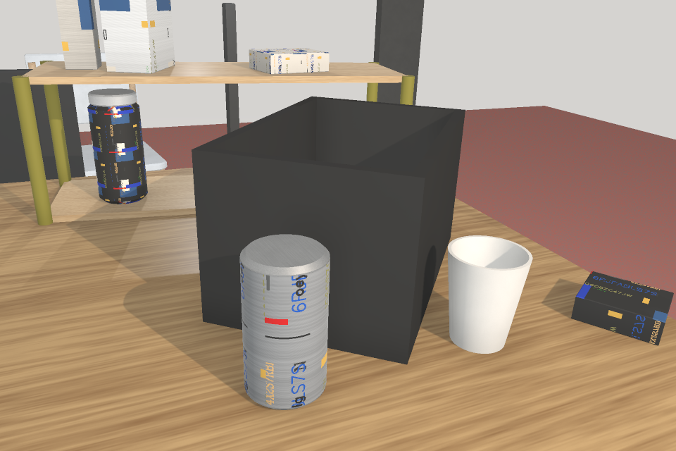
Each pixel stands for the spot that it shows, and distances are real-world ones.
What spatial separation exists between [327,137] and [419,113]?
0.127 meters

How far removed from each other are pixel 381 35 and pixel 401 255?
2758mm

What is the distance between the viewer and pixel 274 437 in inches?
16.19

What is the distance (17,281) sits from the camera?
2.009 ft

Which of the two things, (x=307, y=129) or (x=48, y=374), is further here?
(x=307, y=129)

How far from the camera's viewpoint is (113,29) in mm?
732

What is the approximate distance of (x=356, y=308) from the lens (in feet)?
1.617

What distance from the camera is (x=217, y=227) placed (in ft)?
1.663

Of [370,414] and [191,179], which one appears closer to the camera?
[370,414]

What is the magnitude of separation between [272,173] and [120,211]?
15.81 inches

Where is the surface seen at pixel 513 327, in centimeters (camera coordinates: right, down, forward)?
(17.2, 10.0, 56.0)

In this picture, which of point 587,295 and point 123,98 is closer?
point 587,295

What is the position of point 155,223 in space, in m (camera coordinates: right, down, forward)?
(-0.247, -0.003, 0.776)

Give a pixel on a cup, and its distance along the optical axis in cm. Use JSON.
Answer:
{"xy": [484, 290], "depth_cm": 48.4}

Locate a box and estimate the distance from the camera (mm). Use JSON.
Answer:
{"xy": [289, 60], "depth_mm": 789}

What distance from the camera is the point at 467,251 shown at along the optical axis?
539mm

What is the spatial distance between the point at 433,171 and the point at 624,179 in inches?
154.23

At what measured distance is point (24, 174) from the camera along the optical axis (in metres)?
1.615

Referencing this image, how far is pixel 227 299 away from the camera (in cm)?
53.2
